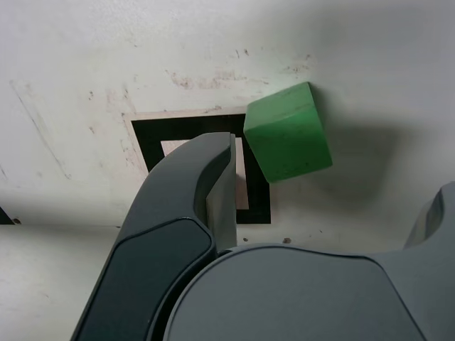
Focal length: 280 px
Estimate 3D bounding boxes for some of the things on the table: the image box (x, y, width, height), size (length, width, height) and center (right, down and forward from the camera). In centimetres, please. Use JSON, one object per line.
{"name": "green cube", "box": [244, 82, 88, 101], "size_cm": [4.2, 3.9, 3.7], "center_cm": [3.6, -2.5, 17.1]}

